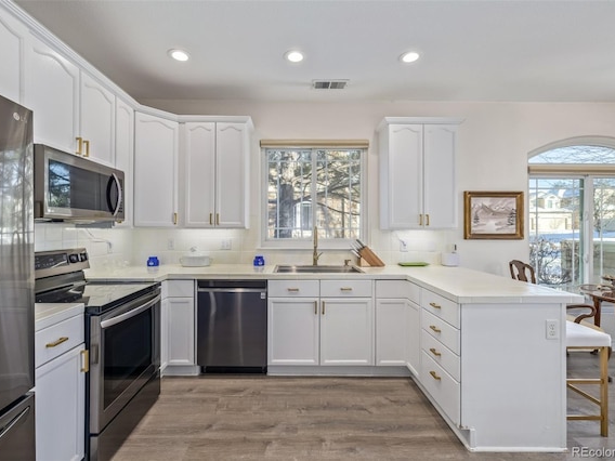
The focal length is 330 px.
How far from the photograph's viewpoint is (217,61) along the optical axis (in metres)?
2.57

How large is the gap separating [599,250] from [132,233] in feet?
16.2

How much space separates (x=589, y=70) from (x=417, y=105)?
4.49ft

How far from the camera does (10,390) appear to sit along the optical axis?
1102 millimetres

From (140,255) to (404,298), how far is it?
2572 mm

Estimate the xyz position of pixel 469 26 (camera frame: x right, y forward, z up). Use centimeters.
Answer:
(105, 219, 133)

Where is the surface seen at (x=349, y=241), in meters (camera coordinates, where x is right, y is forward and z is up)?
(0.43, 3.44, -0.12)

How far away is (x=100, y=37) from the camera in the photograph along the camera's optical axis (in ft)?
7.34

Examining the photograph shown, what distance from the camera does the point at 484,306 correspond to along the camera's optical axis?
186 cm

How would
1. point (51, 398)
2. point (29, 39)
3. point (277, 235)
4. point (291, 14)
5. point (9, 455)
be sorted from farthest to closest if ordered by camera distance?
point (277, 235)
point (291, 14)
point (29, 39)
point (51, 398)
point (9, 455)

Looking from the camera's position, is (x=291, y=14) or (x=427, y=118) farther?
(x=427, y=118)

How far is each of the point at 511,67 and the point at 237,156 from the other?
7.96 feet

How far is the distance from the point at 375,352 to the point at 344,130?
216 cm

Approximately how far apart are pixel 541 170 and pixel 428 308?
2.38 m

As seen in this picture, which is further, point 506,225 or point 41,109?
point 506,225

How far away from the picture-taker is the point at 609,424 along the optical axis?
2.18 metres

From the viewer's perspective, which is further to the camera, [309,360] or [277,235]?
[277,235]

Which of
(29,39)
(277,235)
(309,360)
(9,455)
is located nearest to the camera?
(9,455)

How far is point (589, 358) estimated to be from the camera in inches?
126

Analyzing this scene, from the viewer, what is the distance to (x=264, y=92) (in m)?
3.15

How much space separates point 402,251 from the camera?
342 cm

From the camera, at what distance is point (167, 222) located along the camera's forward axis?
2.93 m

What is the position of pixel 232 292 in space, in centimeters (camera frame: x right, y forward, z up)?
(-63, 270, -52)
